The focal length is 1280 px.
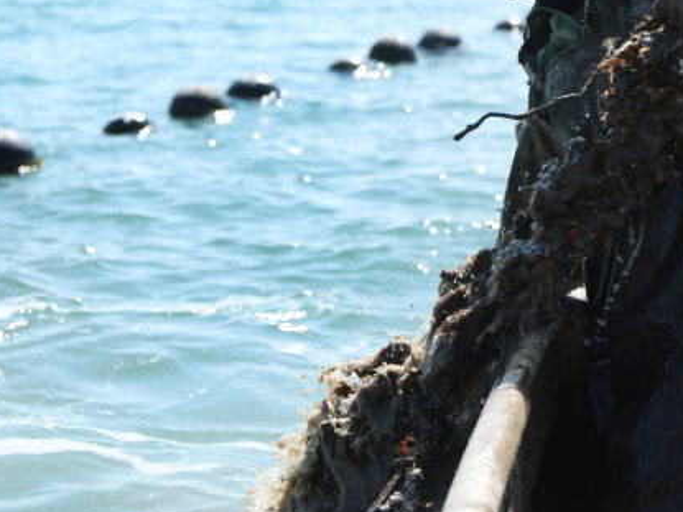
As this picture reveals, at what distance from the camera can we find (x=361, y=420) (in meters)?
3.95

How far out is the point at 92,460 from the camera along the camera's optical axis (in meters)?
7.37

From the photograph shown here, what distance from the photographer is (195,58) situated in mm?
19974

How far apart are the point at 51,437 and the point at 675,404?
504 cm

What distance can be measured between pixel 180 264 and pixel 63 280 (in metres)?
1.03

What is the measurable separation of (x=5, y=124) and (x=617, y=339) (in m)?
13.0

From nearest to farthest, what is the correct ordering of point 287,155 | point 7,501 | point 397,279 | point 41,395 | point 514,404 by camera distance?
point 514,404 → point 7,501 → point 41,395 → point 397,279 → point 287,155

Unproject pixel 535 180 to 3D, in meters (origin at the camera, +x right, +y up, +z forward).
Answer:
(0.62, 0.24, 4.12)

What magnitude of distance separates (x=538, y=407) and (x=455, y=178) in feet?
31.2

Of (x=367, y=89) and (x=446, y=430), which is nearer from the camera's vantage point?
(x=446, y=430)

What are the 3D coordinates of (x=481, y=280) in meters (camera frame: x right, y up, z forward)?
(0.42, -0.07, 3.93)

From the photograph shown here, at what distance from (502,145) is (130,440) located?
756 cm

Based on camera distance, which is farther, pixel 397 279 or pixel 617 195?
pixel 397 279

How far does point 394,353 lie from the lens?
4.14 meters

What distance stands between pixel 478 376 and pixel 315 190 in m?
9.23

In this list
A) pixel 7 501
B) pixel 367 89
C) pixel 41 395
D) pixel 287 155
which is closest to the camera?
pixel 7 501

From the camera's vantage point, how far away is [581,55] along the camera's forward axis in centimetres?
364

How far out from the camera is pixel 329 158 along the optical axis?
1411 centimetres

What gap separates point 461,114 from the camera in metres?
16.0

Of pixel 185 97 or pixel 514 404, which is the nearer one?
pixel 514 404

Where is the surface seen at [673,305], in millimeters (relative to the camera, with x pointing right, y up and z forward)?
(889, -131, 3492)

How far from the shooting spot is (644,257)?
3550 millimetres

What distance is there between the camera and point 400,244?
1105 cm
